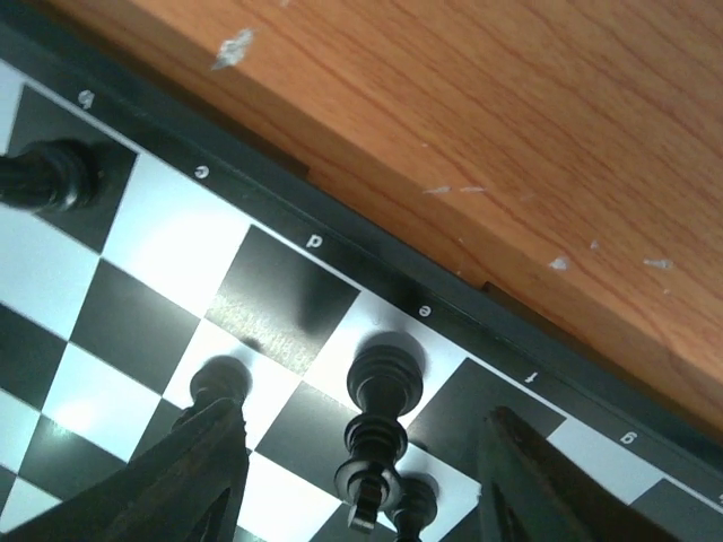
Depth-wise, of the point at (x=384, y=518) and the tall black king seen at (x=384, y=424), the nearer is the tall black king seen at (x=384, y=424).
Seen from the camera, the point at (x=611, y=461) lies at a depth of 12 cm.
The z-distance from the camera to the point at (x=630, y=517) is 5 cm.
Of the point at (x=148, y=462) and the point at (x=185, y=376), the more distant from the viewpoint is the point at (x=185, y=376).
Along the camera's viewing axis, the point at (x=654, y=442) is 11 cm out.
